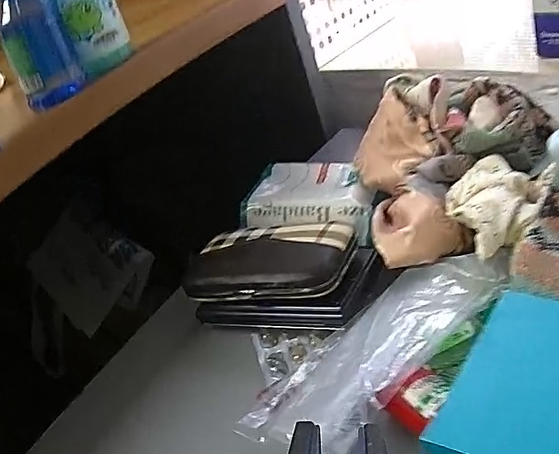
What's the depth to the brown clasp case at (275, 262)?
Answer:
It's 34.7 cm away.
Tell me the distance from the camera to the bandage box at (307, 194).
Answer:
About 41.3 cm from the camera.
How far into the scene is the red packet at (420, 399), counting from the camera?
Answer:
Close to 26.1 cm.
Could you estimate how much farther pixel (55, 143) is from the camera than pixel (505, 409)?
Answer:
About 14.5 cm.
